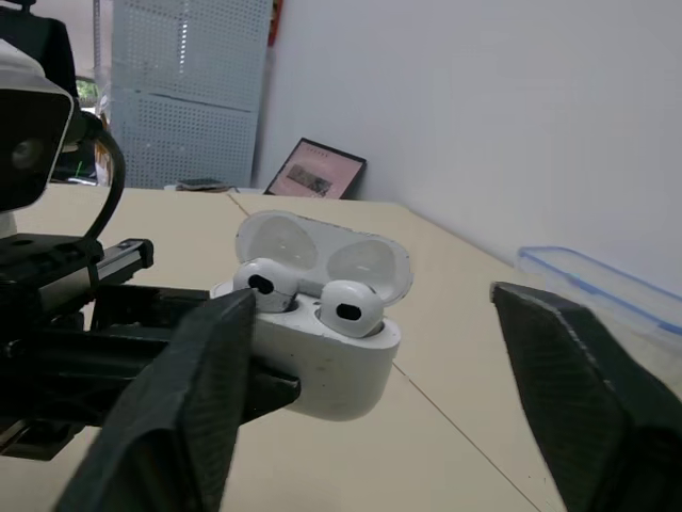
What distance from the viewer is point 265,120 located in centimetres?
133.6

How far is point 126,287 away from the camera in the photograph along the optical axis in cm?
13.8

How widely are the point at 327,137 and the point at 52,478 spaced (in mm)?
979

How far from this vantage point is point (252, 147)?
136.1 centimetres

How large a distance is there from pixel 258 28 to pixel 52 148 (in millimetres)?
1278

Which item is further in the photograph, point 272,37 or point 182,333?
point 272,37

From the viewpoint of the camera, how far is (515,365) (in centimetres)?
9.3

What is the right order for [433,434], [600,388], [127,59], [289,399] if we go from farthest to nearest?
[127,59] → [433,434] → [289,399] → [600,388]

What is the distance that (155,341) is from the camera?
10.7 centimetres

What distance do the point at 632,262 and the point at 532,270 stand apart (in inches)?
6.47

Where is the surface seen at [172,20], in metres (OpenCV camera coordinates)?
(-0.453, -0.641, 1.103)

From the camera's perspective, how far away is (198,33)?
1.147m

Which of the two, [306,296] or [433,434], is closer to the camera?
[306,296]

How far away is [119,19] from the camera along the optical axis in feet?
3.441

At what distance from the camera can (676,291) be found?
0.512 meters

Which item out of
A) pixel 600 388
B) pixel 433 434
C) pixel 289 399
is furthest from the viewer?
pixel 433 434

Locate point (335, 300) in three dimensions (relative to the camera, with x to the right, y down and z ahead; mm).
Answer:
(-1, 11, 106)

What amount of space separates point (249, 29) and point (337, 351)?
133.1cm

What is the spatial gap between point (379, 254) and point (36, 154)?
0.108m

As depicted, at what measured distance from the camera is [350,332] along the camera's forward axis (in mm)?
105

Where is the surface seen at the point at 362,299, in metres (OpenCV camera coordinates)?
(0.006, 0.010, 0.104)

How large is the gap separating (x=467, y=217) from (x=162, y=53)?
3.084 ft
